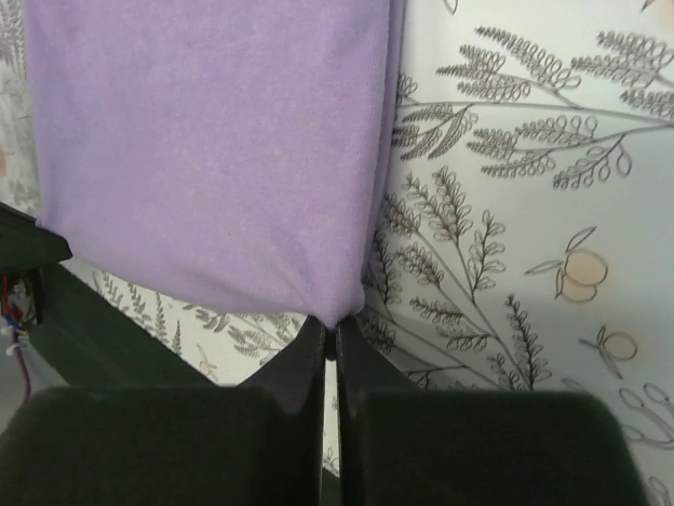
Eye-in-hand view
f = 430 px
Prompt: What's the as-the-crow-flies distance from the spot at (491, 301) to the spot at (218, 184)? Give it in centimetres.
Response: 11.5 centimetres or so.

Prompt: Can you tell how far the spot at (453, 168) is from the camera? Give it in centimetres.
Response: 11.9 centimetres from the camera.

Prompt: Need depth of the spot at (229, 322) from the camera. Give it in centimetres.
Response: Depth: 20.3 centimetres.

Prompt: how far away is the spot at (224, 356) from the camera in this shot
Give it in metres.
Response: Approximately 0.213 metres.

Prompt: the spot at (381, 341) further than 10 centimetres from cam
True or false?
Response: True.

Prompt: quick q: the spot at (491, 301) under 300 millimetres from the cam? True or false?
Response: True.

